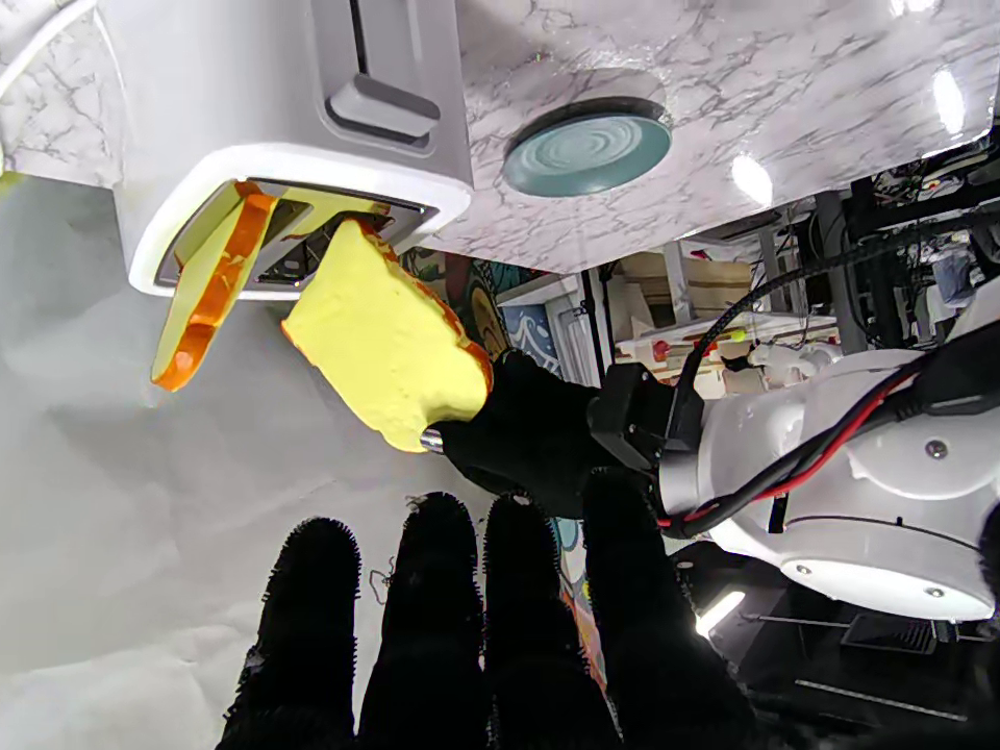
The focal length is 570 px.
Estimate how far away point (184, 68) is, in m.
0.225
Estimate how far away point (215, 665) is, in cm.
72.7
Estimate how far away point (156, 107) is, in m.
0.251
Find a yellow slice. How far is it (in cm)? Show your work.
Location: (374, 329)
Edges: (317, 273), (460, 420)
Size in pixels = sqrt((460 - 317)^2 + (420 - 273)^2) = 205 px
Real size: about 12.0 cm
Distance from the camera = focal length * real size / size in pixels = 570 * 12.0 / 205 = 33.4 cm
